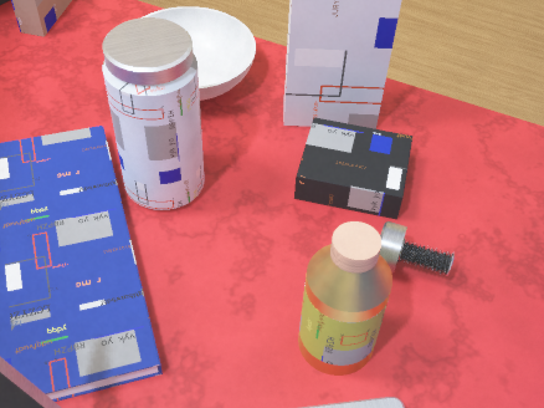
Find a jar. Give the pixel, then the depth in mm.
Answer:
[155, 111], 501 mm

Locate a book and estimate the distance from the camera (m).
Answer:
[31,258], 0.531 m

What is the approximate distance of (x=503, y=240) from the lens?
0.577 metres

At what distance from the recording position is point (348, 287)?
42.3 cm

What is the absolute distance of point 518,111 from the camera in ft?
6.212

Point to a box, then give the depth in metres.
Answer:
(354, 168), 0.586 metres

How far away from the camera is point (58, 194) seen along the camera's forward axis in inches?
22.62

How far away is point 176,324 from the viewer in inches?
20.20
